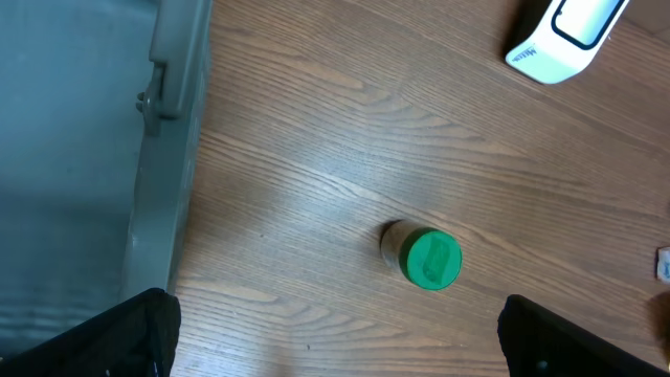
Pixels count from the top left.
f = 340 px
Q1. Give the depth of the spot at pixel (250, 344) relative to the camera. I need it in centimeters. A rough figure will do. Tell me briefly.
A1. Approximately 41 cm.

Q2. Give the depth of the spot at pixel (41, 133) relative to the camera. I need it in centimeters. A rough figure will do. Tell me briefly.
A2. Approximately 35 cm.

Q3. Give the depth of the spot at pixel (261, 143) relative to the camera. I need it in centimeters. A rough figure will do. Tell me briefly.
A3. Approximately 40 cm.

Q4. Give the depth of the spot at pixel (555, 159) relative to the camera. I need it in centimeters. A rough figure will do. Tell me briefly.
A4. Approximately 49 cm.

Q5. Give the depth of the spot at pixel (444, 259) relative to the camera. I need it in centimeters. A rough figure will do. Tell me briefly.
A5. Approximately 37 cm.

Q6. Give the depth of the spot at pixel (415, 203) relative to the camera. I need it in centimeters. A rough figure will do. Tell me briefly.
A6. Approximately 45 cm.

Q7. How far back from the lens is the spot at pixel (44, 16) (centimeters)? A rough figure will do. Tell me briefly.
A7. Around 34 cm.

